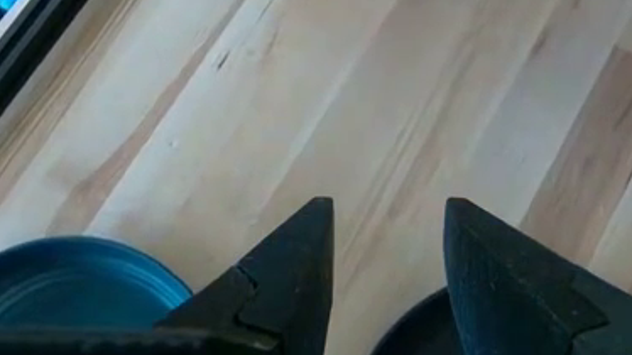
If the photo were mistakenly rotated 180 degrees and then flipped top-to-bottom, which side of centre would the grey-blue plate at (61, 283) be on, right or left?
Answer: right
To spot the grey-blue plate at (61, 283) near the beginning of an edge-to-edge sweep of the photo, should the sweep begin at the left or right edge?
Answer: left
